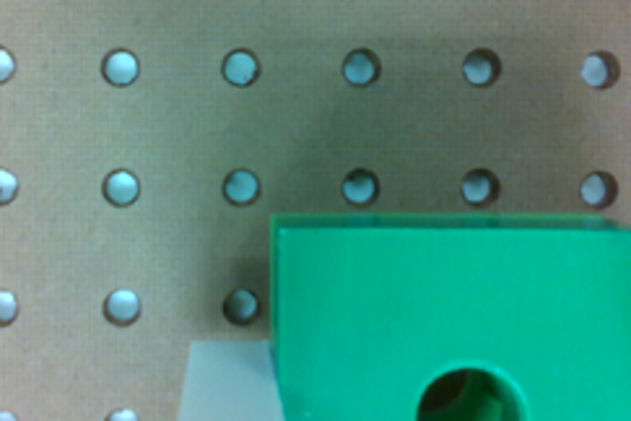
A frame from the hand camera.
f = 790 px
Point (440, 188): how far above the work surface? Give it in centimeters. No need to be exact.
about 0 centimetres

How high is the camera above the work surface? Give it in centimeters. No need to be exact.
about 16 centimetres

